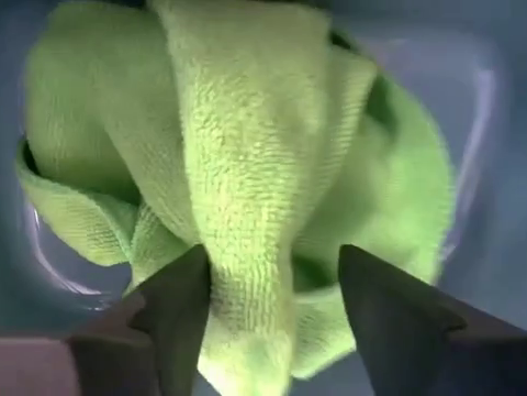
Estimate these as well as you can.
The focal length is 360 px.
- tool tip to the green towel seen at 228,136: 0.043 metres
